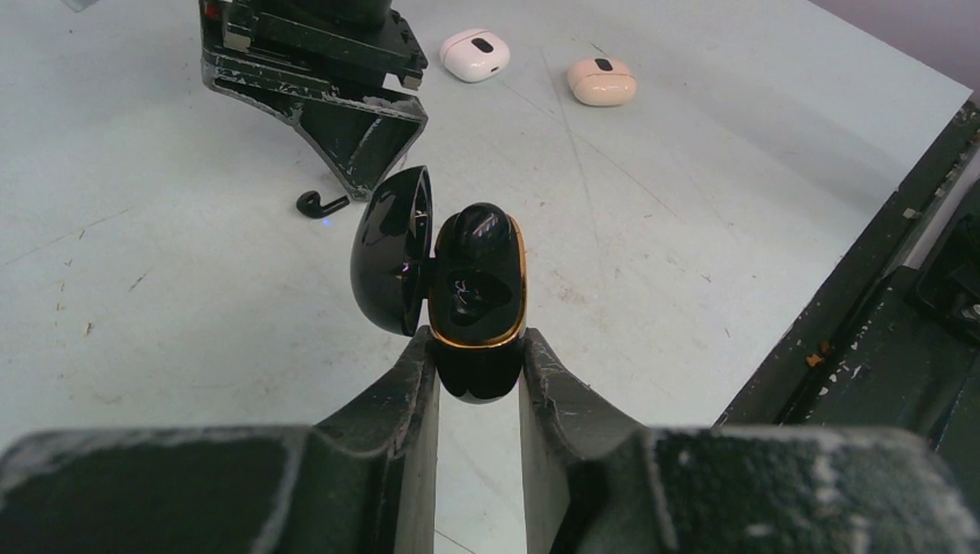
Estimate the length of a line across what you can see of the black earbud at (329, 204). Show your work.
Real span ~ 3.0 cm
Edges: (296, 204), (348, 204)
Span in the image = 348 - 296 = 52 px
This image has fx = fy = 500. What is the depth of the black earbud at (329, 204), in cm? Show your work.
Distance from the camera = focal length * real span / span in the image = 500 * 3.0 / 52 = 28.8 cm
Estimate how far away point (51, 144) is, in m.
0.301
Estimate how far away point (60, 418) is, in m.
0.220
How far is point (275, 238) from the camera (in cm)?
29.0
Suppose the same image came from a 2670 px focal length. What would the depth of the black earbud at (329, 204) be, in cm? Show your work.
Distance from the camera = focal length * real span / span in the image = 2670 * 3.0 / 52 = 154.0 cm
